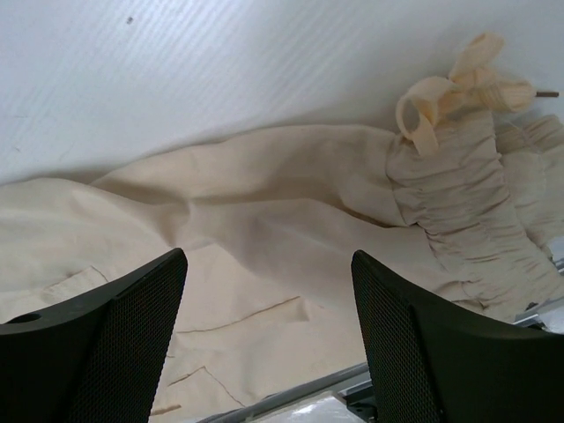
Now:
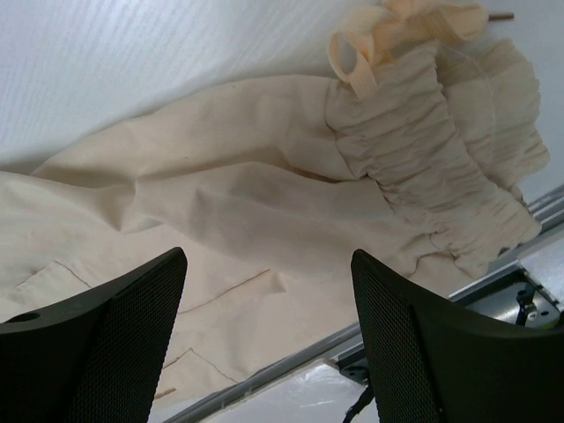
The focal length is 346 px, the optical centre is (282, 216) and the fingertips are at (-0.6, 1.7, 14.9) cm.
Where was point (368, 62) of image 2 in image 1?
[432, 124]
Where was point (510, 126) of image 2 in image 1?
[557, 196]
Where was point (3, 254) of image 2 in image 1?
[47, 255]
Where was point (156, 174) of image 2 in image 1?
[211, 198]
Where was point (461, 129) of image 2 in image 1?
[513, 194]
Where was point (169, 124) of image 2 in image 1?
[232, 155]
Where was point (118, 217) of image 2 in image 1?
[173, 234]
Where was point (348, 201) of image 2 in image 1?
[395, 245]
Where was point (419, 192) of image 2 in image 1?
[463, 244]
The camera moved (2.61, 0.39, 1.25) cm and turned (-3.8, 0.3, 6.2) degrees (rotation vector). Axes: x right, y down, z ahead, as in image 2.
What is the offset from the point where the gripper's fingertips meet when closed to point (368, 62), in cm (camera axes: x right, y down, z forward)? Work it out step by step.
Same point in image 1: (432, 124)
Lens distortion: small
Without the rotation = (432, 124) rotated by (3.8, -0.3, -6.2) degrees = (421, 83)
Disparity in x = 421 − 368 = 53 px
Pixels from centre = 421 − 282 = 139 px
Depth = (focal length × move right − pixels from centre × move ahead) ÷ disparity = (346 × 2.61 − 139 × 1.25) ÷ 53 = (903.06 − 173.75) ÷ 53 = 729.31 ÷ 53 = 13.8 cm
Right of the camera = (x − centre x) × depth ÷ focal length = (368 − 282) × 13.8 ÷ 346 = 3.4 cm
Down from the camera = (y − centre y) × depth ÷ focal length = (62 − 216) × 13.8 ÷ 346 = -6.1 cm
From the fingertips = (right, down, depth) − fingertips = (3.4, -6.1, 13.8) − (-0.6, 1.7, 14.9) = (4.0, -7.8, -1.1) cm
Between the fingers? no
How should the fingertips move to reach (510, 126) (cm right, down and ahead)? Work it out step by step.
Same point in image 1: (557, 196)
Lens distortion: small
Without the rotation = (557, 196) rotated by (3.8, -0.3, -6.2) degrees = (551, 143)
Disparity in x = 551 − 510 = 41 px
Pixels from centre = 551 − 282 = 269 px
Depth = (focal length × move right − pixels from centre × move ahead) ÷ disparity = (346 × 2.61 − 269 × 1.25) ÷ 41 = (903.06 − 336.25) ÷ 41 = 566.81 ÷ 41 = 13.8 cm
Right of the camera ≈ 9.2 cm
Down from the camera ≈ -3.7 cm
From the fingertips = (right, down, depth) − fingertips = (9.2, -3.7, 13.8) − (-0.6, 1.7, 14.9) = (9.8, -5.4, -1.1) cm
Between the fingers? no
